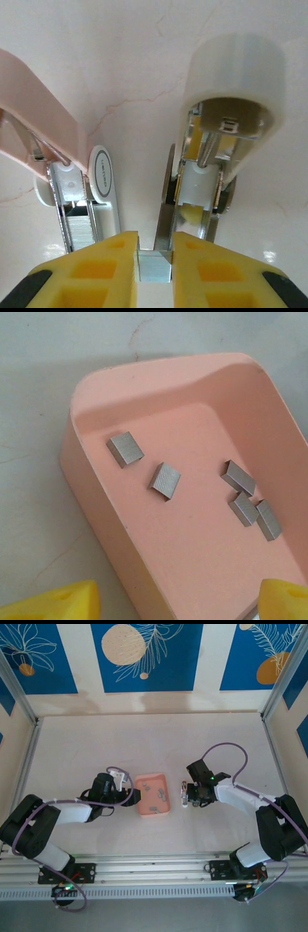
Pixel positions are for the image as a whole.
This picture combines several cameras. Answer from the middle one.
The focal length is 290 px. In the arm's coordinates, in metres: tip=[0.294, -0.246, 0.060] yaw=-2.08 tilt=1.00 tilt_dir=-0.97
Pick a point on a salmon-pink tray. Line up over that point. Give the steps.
Salmon-pink tray: pixel (182, 569)
Going straight down, the gripper lands at: (157, 596)
Gap right in the picture ≈ 0.032 m
Gap up in the picture ≈ 0.014 m
Picture right, in the arm's axes = (cos(yaw), sin(yaw)) = (cos(-2.08), sin(-2.08)) = (-0.487, -0.873)
Picture up, in the arm's axes = (-sin(yaw), cos(yaw)) = (0.873, -0.487)
Move = gap right * picture right + gap up * picture up = 0.032 * (-0.487, -0.873) + 0.014 * (0.873, -0.487) = (-0.003, -0.035) m
Target = tip + move = (0.294, -0.246) + (-0.003, -0.035) = (0.291, -0.281) m
Length of the move = sqrt((-0.003)^2 + (-0.035)^2) = 0.035 m
Lined up to begin with (within 0.02 m)? 0.035 >= 0.02, so no
